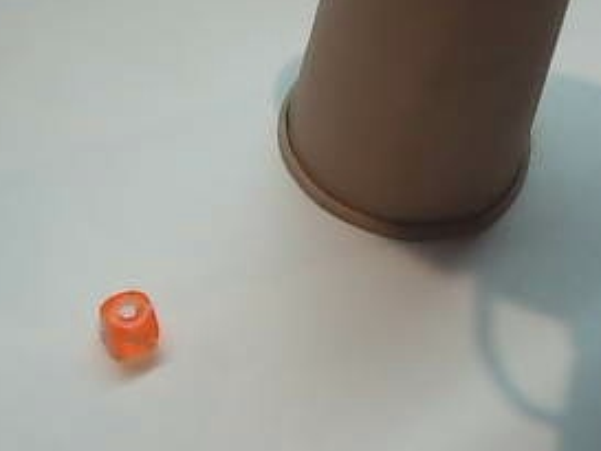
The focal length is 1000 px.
Query: What is the direct line distance between pixel (172,221) and pixel (197,170)? I need it in m.
Result: 0.019 meters.
Query: is pixel (29,146) closer than 0.4 meters to the camera
Write 1 for yes and 0 for no.
Result: 1
Query: What's the z-distance of pixel (172,221) from the camera? I need it in m.
Result: 0.265 meters.
Query: What's the depth to pixel (199,102)? I need it in m.
Result: 0.292 meters.
Query: How much distance separates the camera from pixel (197,170)? I need it in m.
Result: 0.277 meters.
Query: How far away does pixel (417,302) sit from the point where this was shot? I need it in m.
Result: 0.258 meters.
